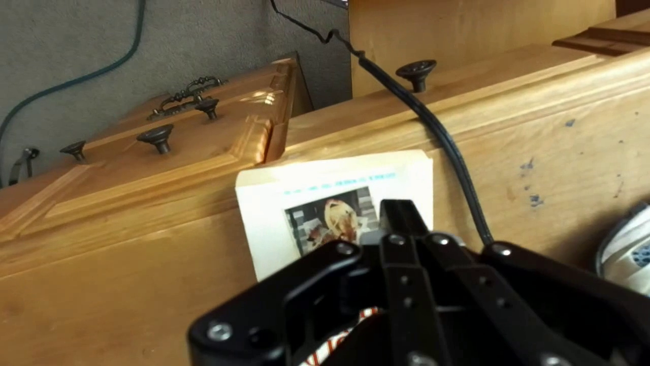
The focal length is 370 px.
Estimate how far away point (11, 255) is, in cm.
23.5
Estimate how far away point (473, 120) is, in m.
0.214
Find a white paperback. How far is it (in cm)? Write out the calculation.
Pixel: (310, 201)
Edges: (244, 227), (432, 181)
Size in pixels = √((432 - 244)² + (227 - 181)²) = 194 px
Real size ≈ 10.6 cm
Depth = focal length · real size / size in pixels = 370 · 10.6 / 194 = 20.2 cm
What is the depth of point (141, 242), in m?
0.229
